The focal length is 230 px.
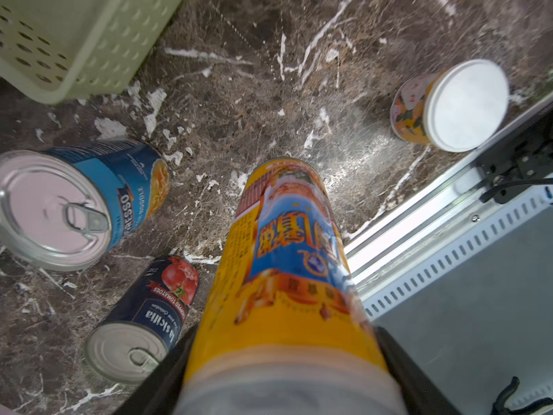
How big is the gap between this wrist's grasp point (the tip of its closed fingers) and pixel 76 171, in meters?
0.17

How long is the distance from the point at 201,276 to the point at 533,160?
0.42 meters

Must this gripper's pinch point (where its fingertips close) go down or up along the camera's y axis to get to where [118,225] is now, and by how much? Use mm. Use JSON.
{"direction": "up", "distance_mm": 38}

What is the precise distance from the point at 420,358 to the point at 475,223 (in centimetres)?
23.5

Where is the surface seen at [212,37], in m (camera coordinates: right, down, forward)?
(-0.060, -0.152, 0.224)

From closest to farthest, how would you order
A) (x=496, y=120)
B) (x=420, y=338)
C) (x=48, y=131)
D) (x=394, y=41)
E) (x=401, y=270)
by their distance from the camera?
(x=496, y=120)
(x=394, y=41)
(x=48, y=131)
(x=401, y=270)
(x=420, y=338)

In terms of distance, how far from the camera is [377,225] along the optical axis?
296 mm

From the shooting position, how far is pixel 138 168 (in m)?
0.21

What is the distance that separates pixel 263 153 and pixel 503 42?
10.67 inches

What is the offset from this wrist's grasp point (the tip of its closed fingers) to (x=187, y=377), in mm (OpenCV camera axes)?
(-28, -8, -32)

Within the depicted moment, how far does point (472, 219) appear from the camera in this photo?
0.29 metres

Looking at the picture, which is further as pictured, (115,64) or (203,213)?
(203,213)

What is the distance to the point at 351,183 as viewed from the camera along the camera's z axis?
276 millimetres

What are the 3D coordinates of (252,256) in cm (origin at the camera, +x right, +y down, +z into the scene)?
(-0.8, 1.6, 8.2)

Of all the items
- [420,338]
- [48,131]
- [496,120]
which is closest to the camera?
[496,120]

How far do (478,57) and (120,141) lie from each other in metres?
0.38

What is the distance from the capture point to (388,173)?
0.895 ft

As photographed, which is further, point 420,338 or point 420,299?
point 420,338

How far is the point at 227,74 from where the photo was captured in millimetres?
236

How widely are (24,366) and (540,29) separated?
0.77m

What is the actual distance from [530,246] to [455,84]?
0.29 meters

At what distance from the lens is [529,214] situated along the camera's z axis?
291 millimetres

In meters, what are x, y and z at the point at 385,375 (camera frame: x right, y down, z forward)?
(0.029, 0.042, 0.061)

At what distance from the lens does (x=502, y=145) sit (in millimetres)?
254

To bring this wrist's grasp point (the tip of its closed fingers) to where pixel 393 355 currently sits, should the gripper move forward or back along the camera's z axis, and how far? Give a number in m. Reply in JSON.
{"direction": "back", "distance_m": 0.021}

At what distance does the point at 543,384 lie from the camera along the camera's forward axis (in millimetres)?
411

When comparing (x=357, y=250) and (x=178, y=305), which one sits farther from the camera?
(x=357, y=250)
